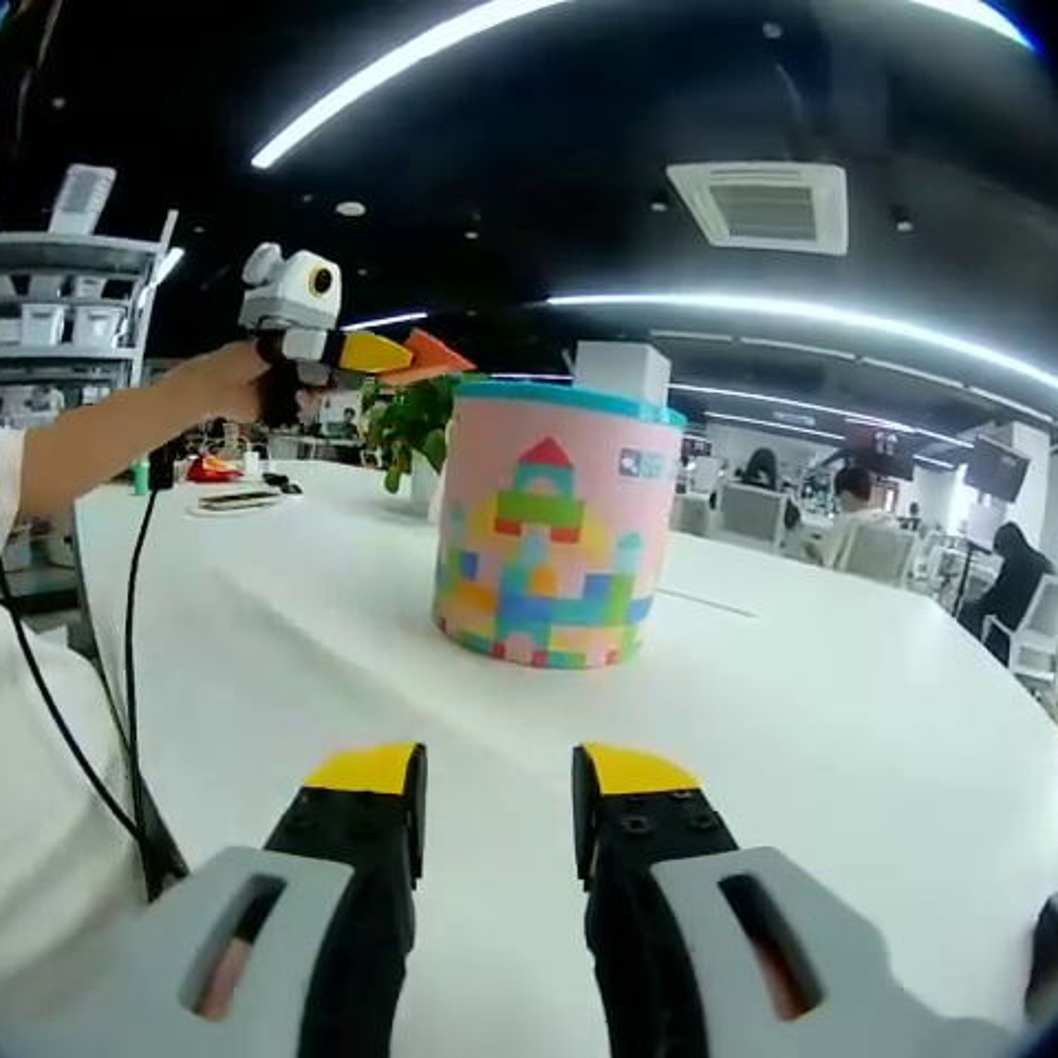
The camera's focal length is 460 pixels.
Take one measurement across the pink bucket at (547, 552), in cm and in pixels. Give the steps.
True size ≈ 17.9 cm
Opposite edges: (440, 511), (665, 538)
Size in the image = √((665 - 440)² + (538 - 511)²) = 227 px
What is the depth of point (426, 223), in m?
3.01
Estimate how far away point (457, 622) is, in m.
0.36
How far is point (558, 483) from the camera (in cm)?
30.9
